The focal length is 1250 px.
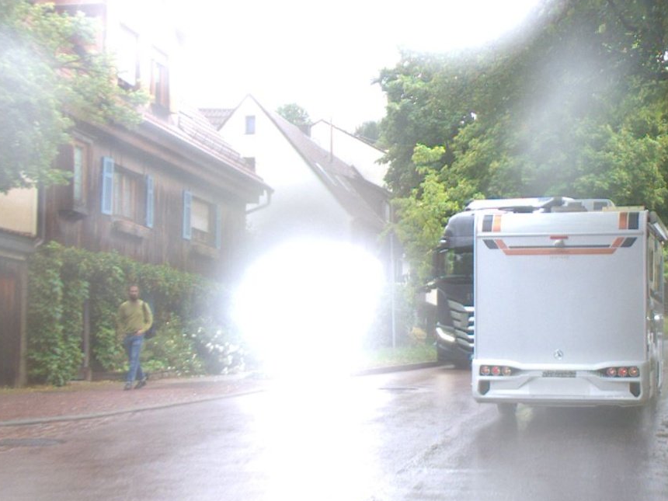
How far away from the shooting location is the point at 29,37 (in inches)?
705

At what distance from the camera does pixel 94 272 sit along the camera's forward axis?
25620 millimetres

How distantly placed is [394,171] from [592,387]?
38150 mm

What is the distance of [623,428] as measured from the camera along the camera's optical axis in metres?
15.0

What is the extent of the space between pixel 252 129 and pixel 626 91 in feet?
114

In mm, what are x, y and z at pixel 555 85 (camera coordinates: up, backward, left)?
(2225, -17523, -3114)

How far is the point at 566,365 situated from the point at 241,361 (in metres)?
15.4

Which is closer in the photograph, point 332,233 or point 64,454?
point 64,454

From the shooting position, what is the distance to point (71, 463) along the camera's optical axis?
12293 millimetres

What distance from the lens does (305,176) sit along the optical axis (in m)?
48.4

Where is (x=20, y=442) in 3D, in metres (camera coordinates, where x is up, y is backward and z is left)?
(-2.04, -14.30, 3.47)

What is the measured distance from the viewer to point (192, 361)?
28.1 metres

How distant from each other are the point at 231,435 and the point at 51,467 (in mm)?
3118

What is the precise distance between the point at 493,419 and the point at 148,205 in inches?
588

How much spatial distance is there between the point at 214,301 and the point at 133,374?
911 centimetres

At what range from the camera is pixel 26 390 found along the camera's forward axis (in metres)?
23.5

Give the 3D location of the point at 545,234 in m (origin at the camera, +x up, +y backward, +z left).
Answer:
(0.19, -15.33, -2.61)

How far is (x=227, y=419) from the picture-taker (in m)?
16.8

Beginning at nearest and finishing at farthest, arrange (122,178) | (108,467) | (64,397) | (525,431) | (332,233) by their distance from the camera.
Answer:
(108,467) < (525,431) < (64,397) < (122,178) < (332,233)

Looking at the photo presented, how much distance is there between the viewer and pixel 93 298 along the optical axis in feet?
86.8

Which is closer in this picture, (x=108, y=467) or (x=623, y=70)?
(x=108, y=467)

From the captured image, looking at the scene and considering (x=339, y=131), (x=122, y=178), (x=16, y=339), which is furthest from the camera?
(x=339, y=131)

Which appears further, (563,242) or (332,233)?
(332,233)
